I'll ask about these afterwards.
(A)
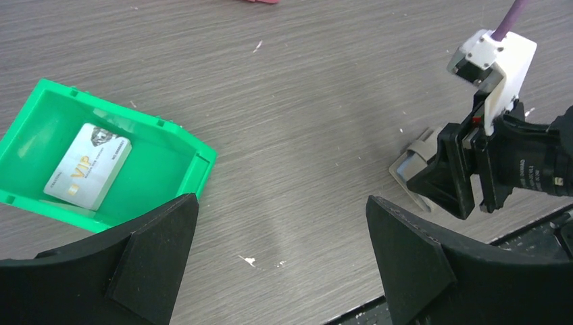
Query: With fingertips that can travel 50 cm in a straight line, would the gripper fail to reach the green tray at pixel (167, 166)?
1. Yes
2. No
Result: 2. No
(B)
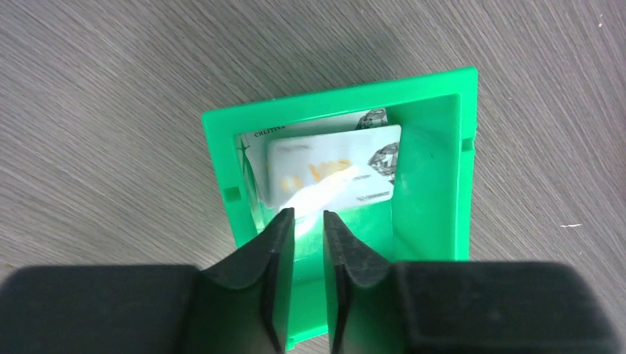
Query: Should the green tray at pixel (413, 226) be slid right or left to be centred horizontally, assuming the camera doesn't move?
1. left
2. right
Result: 1. left
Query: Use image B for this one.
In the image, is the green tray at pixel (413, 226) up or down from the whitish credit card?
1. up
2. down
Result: 2. down
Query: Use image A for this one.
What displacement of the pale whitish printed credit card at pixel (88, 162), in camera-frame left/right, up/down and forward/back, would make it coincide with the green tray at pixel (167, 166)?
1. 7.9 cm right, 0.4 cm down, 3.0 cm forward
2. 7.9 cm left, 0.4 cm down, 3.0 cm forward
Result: 1. 7.9 cm right, 0.4 cm down, 3.0 cm forward
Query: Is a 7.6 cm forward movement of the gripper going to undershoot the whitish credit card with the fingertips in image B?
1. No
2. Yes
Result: 1. No
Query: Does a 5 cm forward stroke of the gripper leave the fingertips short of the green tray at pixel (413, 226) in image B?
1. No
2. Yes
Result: 1. No
